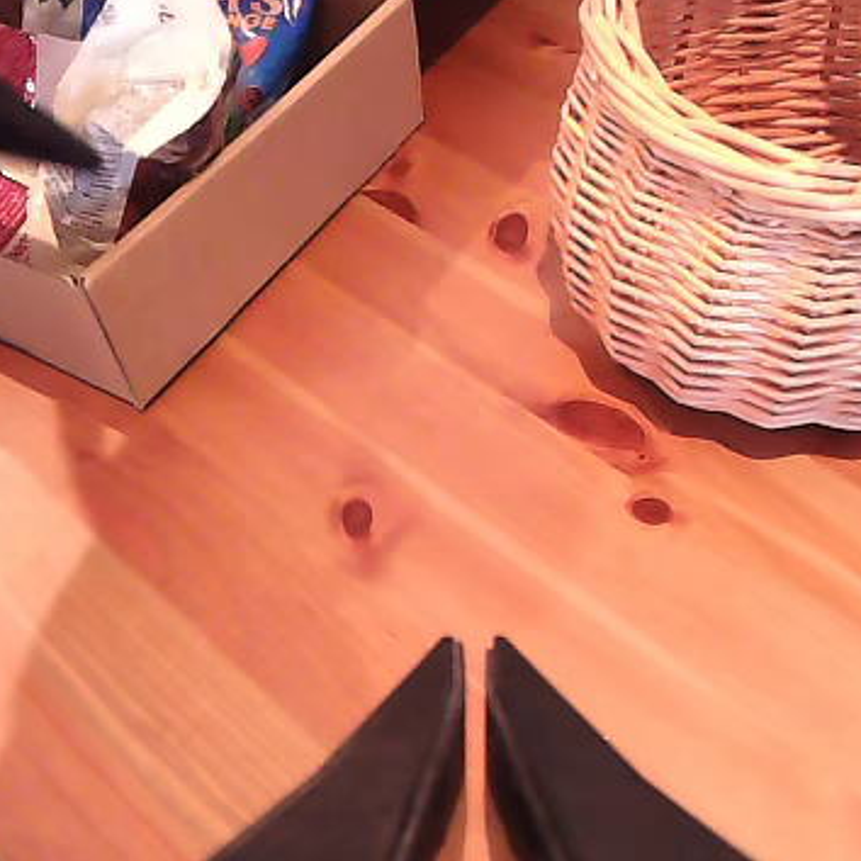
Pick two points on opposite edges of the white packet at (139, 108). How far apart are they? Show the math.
Real size ≈ 5.8 cm
Edges: (79, 47), (197, 166)
Size in pixels = sqrt((197 - 79)^2 + (166 - 47)^2) = 168 px
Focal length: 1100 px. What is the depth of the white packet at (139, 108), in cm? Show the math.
Distance from the camera = focal length * real size / size in pixels = 1100 * 5.8 / 168 = 38.0 cm
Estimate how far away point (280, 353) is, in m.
0.436
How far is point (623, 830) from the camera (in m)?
0.086
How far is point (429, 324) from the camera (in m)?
0.439
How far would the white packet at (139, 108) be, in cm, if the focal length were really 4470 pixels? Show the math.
Distance from the camera = focal length * real size / size in pixels = 4470 * 5.8 / 168 = 154.3 cm
